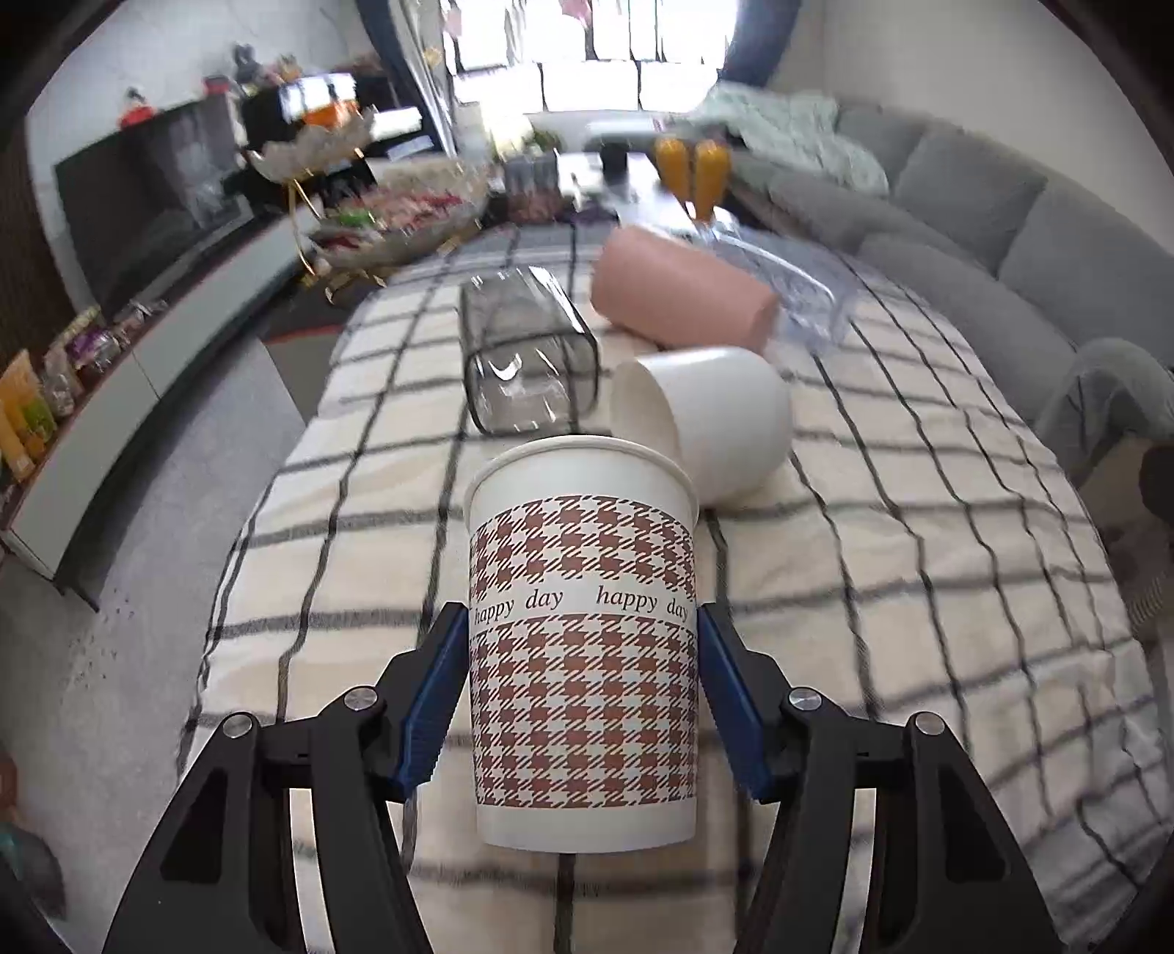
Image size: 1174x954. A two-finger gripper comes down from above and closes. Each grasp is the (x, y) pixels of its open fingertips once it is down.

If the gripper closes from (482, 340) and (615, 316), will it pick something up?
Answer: No

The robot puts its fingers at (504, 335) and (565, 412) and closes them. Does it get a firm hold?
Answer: No

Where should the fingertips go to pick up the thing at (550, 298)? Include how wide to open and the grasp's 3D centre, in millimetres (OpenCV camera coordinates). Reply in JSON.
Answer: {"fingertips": [[444, 366], [601, 343]], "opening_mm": 88, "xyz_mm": [-32, -80, 238]}

